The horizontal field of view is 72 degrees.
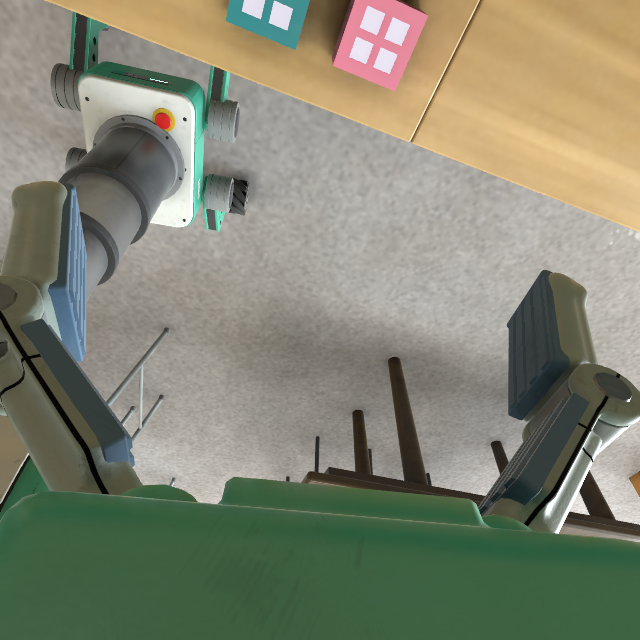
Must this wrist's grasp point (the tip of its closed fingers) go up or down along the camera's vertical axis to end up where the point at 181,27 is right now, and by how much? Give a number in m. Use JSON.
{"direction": "up", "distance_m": 0.260}

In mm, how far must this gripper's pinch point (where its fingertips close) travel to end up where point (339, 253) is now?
1513

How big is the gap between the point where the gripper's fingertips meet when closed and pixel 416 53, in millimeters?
400

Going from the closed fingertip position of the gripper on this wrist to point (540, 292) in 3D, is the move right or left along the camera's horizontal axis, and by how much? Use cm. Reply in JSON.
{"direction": "right", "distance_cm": 6.2}

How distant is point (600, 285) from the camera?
1.73 metres

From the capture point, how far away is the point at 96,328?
1864mm

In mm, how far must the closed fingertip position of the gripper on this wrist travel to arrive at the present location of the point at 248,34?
393

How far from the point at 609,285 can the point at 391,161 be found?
1044mm

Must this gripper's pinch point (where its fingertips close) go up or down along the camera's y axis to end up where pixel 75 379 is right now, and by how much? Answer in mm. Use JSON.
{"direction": "down", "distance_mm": 26}

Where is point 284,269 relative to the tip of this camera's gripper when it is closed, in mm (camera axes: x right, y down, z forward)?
(-135, -176, 1540)

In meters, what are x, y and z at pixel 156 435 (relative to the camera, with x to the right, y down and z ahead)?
(-0.898, 0.634, 2.398)

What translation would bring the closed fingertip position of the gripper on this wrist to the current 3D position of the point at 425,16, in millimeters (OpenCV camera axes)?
(92, -247, 253)

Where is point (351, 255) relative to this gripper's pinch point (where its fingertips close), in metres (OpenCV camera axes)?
(0.118, -0.224, 1.500)

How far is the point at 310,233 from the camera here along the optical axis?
1563 millimetres

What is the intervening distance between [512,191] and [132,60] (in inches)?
48.08

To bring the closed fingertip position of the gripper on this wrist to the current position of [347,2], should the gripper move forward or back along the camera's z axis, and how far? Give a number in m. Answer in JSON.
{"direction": "forward", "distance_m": 0.274}

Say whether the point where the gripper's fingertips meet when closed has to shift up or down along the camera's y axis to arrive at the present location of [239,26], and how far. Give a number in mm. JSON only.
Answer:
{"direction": "up", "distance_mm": 241}

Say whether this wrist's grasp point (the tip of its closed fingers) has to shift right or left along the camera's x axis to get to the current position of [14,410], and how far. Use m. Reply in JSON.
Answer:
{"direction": "left", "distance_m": 0.048}

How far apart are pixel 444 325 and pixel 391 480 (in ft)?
2.34

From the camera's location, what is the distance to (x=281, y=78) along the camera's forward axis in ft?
1.45
